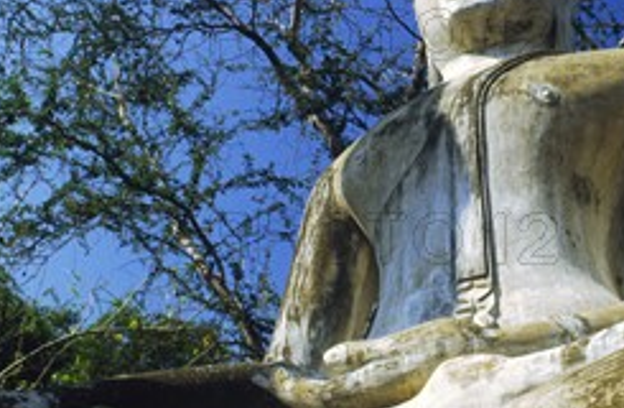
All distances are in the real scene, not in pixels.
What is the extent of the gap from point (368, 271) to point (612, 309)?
5.60ft

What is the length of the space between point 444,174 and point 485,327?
48.7 inches

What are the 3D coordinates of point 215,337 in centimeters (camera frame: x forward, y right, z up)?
(1184, -94, -132)

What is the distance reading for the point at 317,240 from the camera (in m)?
5.76

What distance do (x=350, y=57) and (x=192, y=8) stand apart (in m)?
1.66

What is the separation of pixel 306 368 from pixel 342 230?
1.17 meters

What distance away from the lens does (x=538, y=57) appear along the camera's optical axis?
5.42 m

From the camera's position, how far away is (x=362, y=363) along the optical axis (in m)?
4.43

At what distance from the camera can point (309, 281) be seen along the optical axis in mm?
5693

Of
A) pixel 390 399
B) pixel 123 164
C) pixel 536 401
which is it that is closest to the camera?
pixel 536 401

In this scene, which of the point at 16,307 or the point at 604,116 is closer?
the point at 604,116

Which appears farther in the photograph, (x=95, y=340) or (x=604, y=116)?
(x=95, y=340)

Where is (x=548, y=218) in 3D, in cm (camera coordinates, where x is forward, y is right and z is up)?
(497, 100, -6)

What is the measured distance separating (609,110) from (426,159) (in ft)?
2.81

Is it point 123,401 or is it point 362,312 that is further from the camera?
point 362,312

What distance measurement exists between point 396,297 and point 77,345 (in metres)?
7.33

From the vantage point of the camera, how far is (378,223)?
5.59 metres

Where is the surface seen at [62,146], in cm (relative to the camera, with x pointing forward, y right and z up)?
(1166, -233, 52)

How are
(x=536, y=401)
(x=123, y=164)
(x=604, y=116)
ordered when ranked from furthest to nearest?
(x=123, y=164) → (x=604, y=116) → (x=536, y=401)

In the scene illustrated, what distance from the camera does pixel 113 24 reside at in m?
12.3

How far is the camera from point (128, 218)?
1206 centimetres

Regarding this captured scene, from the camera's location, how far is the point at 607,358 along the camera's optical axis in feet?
10.6

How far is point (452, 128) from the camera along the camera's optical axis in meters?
5.35
